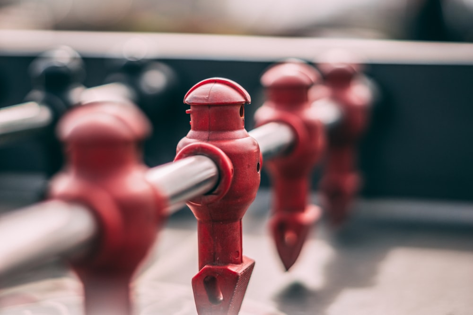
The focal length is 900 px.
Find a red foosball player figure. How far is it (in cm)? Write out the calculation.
Pixel: (344, 137)
Endpoints: (337, 225), (349, 63)
Size in the image = √((349 - 337)² + (225 - 63)²) = 162 px
Real size ≈ 10.6 cm
Distance = focal length · real size / size in the image = 900 · 10.6 / 162 = 58.9 cm
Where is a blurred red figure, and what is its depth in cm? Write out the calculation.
Pixel: (297, 157)
Endpoints: (290, 62), (292, 264)
Size in the image = √((292 - 290)² + (264 - 62)²) = 202 px
Real size ≈ 10.7 cm
Distance = focal length · real size / size in the image = 900 · 10.7 / 202 = 47.7 cm
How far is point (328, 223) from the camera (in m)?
0.60
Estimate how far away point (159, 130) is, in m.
0.69
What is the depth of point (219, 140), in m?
0.38
